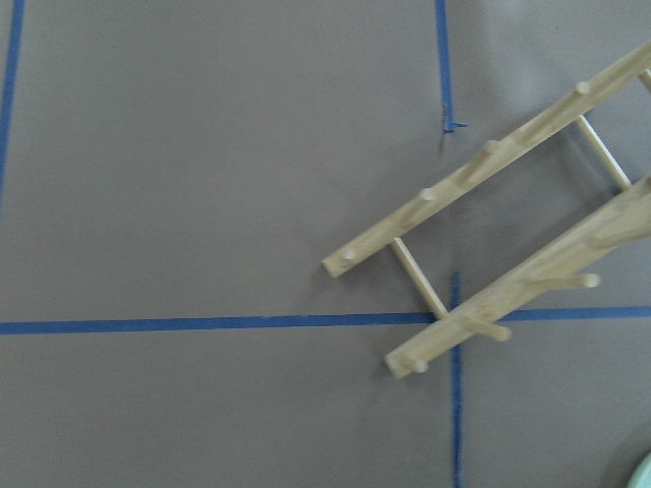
Prompt: Tell me if pixel [108, 68] is beyond 20 cm from the camera.
Response: yes

Prompt: the depth at pixel [182, 117]?
Response: 43.7 cm

Prompt: Quick one: depth of pixel [344, 443]?
Response: 40.3 cm

Prompt: From where this photo was taken, how far away is pixel [41, 23]?
Response: 44.0 cm

